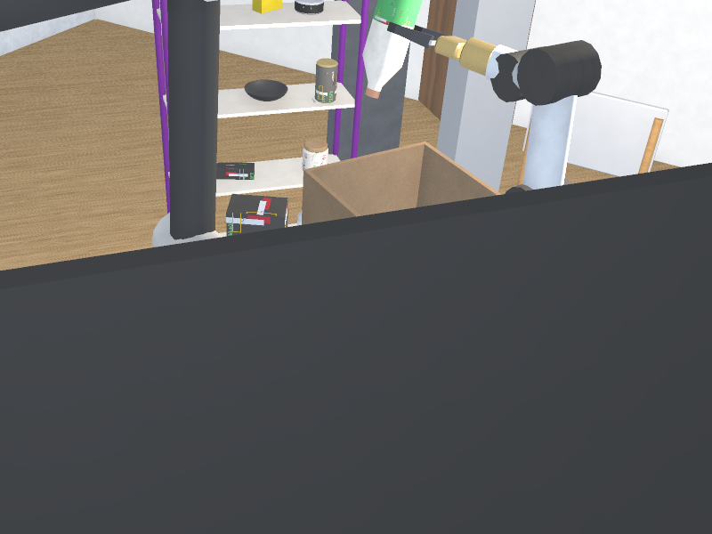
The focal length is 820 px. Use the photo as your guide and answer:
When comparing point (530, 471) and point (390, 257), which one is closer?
point (390, 257)

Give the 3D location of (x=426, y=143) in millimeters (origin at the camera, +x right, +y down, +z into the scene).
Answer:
(131, -228, 1523)

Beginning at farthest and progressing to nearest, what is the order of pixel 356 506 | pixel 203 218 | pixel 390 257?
pixel 203 218 > pixel 356 506 > pixel 390 257

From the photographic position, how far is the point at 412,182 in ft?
5.111

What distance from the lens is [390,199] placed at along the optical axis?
1549 mm

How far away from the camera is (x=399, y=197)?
155.9cm

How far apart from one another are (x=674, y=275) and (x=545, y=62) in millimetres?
681

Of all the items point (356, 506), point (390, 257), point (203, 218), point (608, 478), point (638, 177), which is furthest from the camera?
point (203, 218)

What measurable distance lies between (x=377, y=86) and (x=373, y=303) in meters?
1.213

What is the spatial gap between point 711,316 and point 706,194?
0.524 feet

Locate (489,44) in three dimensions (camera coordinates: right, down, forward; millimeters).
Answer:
(264, -438, 1625)

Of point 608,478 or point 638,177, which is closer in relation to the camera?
point 638,177

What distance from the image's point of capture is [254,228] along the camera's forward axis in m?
1.388

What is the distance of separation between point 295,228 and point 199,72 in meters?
0.558

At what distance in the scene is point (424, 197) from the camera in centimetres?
156.8

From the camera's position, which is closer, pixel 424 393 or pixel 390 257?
pixel 390 257

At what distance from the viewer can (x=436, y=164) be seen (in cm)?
150.6

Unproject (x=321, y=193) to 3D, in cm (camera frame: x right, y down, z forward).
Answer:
(-5.7, -12.3, 137.5)

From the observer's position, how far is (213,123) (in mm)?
1112

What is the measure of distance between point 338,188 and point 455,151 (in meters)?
1.490

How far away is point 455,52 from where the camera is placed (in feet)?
5.319

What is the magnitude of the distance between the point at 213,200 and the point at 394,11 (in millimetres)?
704

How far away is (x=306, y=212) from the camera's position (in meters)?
1.442
